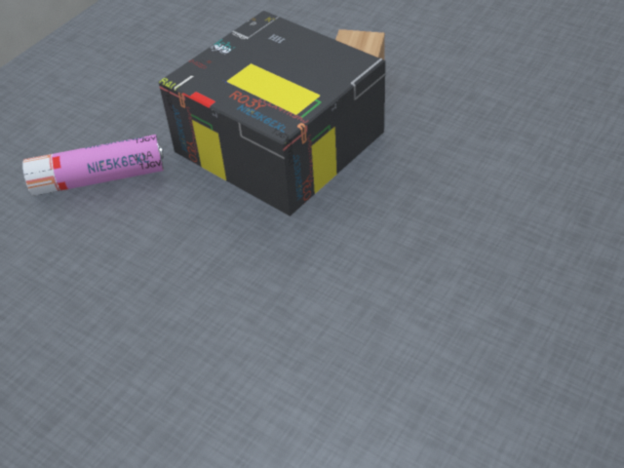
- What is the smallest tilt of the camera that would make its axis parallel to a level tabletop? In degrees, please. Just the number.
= 47
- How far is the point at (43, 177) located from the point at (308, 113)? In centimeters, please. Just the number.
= 13.3
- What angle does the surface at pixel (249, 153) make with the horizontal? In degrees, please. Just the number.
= 90
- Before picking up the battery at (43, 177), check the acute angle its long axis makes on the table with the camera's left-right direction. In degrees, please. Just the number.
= 13
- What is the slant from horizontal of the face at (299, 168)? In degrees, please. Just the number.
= 90
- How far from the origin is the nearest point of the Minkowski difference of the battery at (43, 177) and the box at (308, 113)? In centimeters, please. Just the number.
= 0.6
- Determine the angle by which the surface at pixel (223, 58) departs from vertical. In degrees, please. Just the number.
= 90
